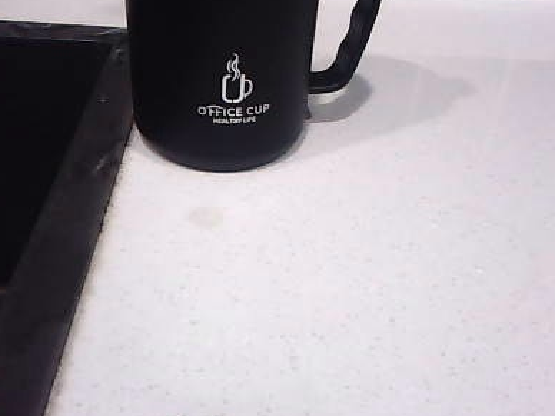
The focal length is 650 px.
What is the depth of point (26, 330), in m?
0.207
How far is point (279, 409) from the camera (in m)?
0.196
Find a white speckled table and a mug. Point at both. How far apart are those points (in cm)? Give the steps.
White speckled table: at (442, 280), depth ≈ 24.6 cm
Mug: at (215, 17), depth ≈ 25.3 cm
Difference in the image plane ≈ 13.3 cm
Depth difference = 25.3 − 24.6 = 0.7 cm
Distance = √(difference in the image plane² + depth difference²) = √(13.3² + 0.7²) = 13.3 cm
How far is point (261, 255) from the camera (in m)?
0.252
